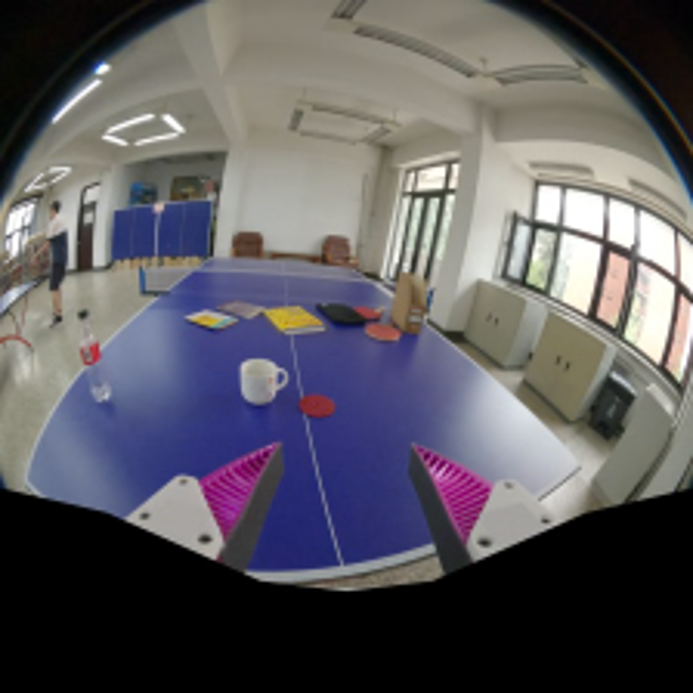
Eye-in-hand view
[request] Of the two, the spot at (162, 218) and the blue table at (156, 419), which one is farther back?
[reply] The spot at (162, 218) is further away.
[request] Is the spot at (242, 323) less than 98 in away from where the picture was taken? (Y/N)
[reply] Y
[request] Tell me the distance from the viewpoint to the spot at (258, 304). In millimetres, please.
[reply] It's about 1300 mm away.
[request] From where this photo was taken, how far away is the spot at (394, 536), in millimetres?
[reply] Roughly 354 mm from the viewpoint.
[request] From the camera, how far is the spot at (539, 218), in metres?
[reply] Around 3.174 m.
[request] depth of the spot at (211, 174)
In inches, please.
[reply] 254.2 in from the camera.
